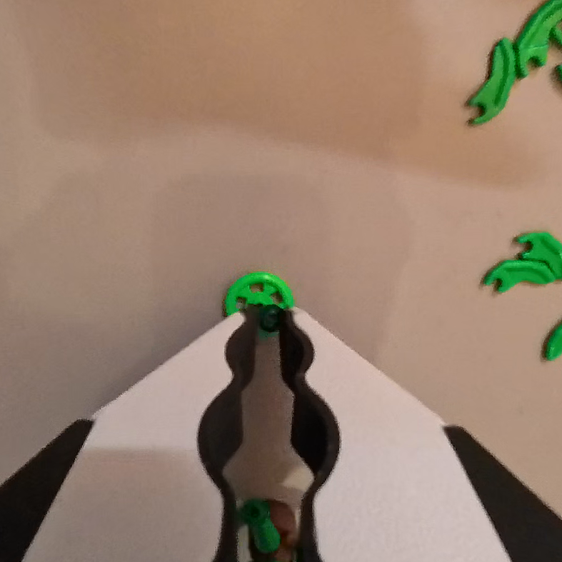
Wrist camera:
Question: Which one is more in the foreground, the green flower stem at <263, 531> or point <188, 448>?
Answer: point <188, 448>

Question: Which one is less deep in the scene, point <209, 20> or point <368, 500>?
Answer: point <368, 500>

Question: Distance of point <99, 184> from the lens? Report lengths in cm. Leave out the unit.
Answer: 15.3

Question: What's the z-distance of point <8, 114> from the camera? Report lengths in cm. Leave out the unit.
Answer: 14.8

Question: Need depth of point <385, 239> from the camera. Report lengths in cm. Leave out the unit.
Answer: 16.1

